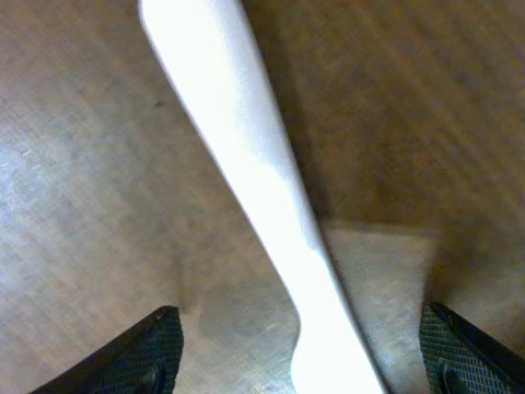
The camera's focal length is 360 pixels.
**Question:** What's the lateral misalignment of the white plastic utensil relative to the jaws, in centimetres?
**Answer:** left by 2.3 centimetres

**Question:** how far forward must the claw go to be level with the white plastic utensil
Answer in centimetres.
**Answer:** 2.3 centimetres

**Question:** For the hand to aim right at the white plastic utensil, up or down according to its camera?
**Answer:** up

